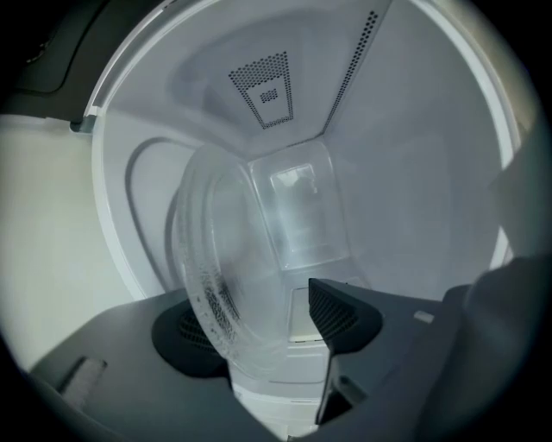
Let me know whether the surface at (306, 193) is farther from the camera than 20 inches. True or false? False
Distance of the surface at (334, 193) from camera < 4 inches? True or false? False
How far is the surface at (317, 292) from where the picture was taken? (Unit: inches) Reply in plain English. The surface at (317, 292) sits about 3.0 inches away.
